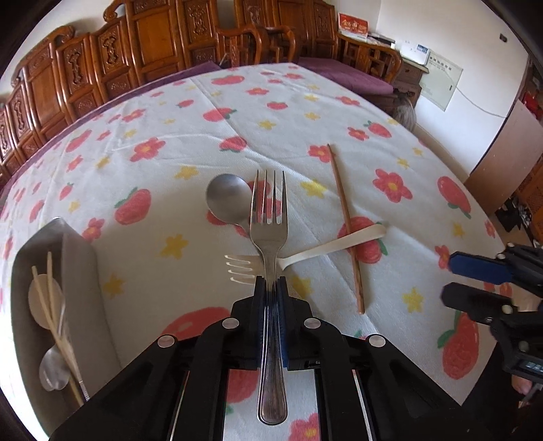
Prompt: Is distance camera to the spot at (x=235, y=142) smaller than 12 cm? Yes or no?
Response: No

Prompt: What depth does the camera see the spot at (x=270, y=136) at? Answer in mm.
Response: 257 mm

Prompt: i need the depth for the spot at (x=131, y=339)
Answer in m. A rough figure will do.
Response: 0.12 m

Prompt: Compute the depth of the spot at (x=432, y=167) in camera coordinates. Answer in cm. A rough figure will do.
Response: 26 cm

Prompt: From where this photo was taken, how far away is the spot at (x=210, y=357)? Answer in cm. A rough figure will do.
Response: 6 cm

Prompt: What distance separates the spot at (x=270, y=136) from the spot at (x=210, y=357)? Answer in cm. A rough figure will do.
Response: 26 cm

